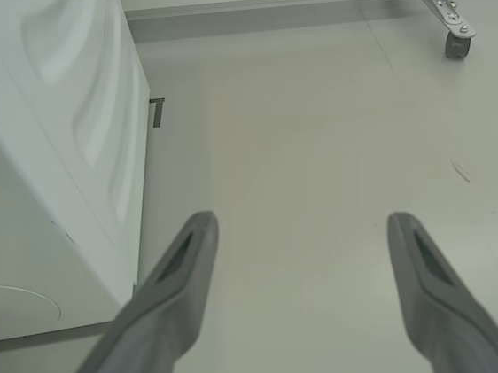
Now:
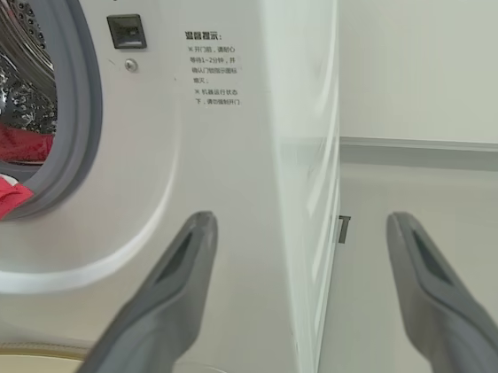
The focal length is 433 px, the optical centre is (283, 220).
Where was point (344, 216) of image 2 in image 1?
[156, 99]
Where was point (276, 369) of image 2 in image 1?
[61, 269]
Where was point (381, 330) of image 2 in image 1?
[205, 206]
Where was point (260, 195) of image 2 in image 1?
out of view
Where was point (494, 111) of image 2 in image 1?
out of view
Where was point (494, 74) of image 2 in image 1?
out of view
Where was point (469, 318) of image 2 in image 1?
on the gripper
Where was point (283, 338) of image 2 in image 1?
[45, 231]
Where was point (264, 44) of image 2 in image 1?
out of view
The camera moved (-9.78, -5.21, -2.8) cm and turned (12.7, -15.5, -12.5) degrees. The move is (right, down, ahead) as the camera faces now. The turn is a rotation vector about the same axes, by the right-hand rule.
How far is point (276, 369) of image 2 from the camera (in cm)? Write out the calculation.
In image 1: (61, 269)
Lens distortion: small
Corrected for the turn = (61, 269) rotated by (-12.7, 15.5, 12.5) degrees = (173, 325)
Shift in x = 173 - 276 = -103 px
Pixels from centre = 173 - 283 = -110 px
Depth = (focal length · move right - pixels from centre · move ahead) / shift = (433 · (-9.78) - (-110) · (-2.8)) / (-103) = (-4234.74 - 308) / (-103) = -4542.74 / (-103) = 44.1 cm
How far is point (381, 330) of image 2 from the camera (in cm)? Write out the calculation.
In image 1: (205, 206)
Lens distortion: small
Corrected for the turn = (205, 206) rotated by (-12.7, 15.5, 12.5) degrees = (317, 299)
Shift in x = 317 - 381 = -64 px
Pixels from centre = 317 - 283 = 34 px
Depth = (focal length · move right - pixels from centre · move ahead) / shift = (433 · (-9.78) - 34 · (-2.8)) / (-64) = (-4234.74 - (-95.2)) / (-64) = -4139.54 / (-64) = 64.7 cm
